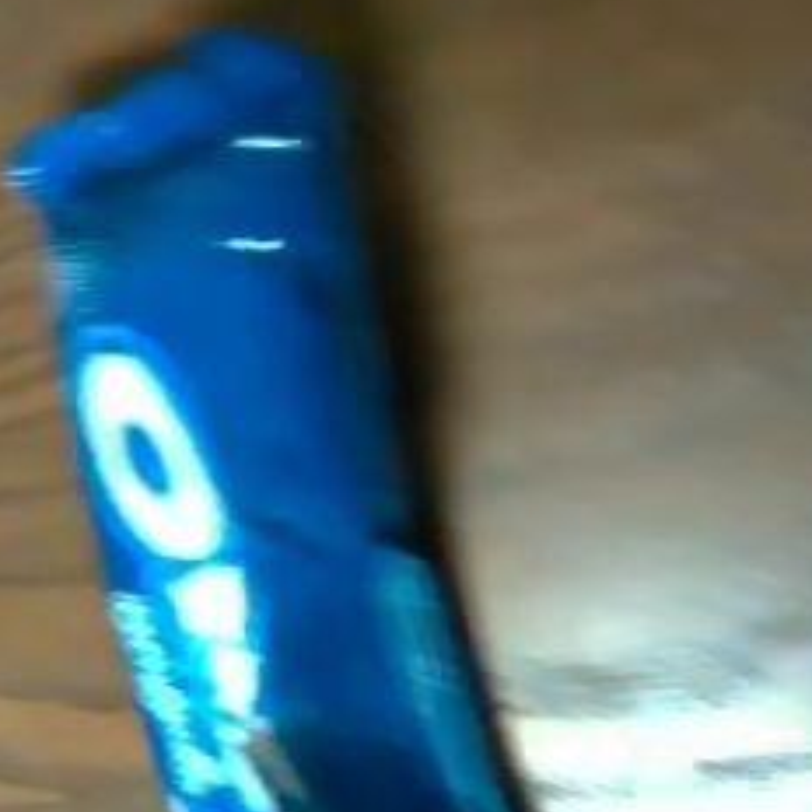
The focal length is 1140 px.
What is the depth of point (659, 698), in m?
0.160
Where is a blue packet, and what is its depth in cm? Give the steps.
Position in the image: (313, 712)
Edge pixels: (135, 684), (447, 606)
Span in pixels = sqrt((447 - 135)**2 + (684 - 606)**2) = 322 px
Actual span ~ 4.7 cm
Depth = focal length * actual span / span in pixels = 1140 * 4.7 / 322 = 16.6 cm
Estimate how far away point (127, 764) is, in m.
0.218
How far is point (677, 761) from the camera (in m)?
0.162
